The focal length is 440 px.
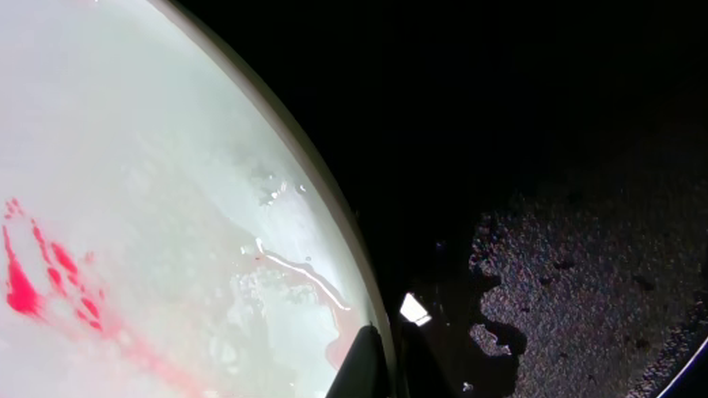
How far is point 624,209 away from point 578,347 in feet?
0.141

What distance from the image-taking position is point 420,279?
0.381 feet

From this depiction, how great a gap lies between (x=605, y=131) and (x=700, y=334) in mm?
64

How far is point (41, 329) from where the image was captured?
5.67 inches

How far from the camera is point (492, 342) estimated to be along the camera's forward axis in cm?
12.2

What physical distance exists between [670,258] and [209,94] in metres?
0.114

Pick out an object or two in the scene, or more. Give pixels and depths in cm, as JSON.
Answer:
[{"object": "wet tray", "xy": [599, 160], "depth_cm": 9.4}, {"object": "plate", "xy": [109, 201], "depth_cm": 11.8}]

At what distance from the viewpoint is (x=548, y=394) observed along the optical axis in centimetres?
12.7

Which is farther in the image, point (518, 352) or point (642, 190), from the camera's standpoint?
point (518, 352)

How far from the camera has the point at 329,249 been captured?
10.8 cm

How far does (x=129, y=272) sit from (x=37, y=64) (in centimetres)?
5.7

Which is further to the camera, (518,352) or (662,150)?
(518,352)

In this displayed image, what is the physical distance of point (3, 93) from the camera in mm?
112

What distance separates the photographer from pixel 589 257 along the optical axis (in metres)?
0.105

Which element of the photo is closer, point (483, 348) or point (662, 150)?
point (662, 150)

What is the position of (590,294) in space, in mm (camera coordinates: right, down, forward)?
(61, 24, 109)

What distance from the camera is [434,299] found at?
0.118m

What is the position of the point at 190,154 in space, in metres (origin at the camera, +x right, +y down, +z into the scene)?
(-0.039, -0.011, 0.107)
